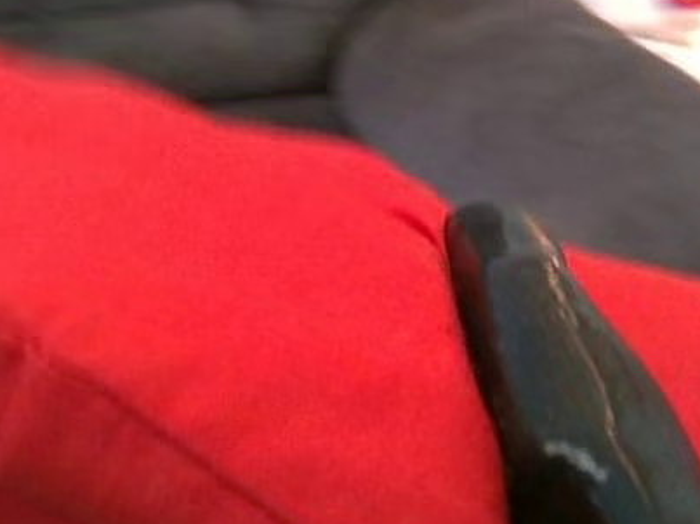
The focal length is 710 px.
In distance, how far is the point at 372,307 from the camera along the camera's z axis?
2.59 inches

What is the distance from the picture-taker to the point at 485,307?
0.222ft

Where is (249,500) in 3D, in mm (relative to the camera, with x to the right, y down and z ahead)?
(-8, 18, 55)

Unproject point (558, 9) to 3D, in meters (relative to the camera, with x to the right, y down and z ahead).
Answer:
(0.218, -0.266, 0.734)

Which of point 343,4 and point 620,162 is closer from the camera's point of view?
point 620,162

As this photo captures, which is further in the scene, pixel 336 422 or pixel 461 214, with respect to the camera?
pixel 461 214

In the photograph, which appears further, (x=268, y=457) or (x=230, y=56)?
(x=230, y=56)

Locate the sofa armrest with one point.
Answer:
(587, 117)

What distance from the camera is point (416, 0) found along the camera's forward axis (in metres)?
0.828

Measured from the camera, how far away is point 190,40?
85.5 cm

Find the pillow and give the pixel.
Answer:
(85, 273)

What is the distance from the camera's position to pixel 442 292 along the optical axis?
0.072m

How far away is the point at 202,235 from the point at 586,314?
0.123 feet

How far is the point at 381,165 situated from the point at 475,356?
37mm

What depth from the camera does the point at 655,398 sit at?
0.064 m

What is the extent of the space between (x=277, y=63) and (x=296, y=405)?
0.867m

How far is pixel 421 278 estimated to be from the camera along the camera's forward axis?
0.072 m

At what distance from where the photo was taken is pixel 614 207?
0.484 m

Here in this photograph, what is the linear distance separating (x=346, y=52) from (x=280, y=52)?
8.4 cm
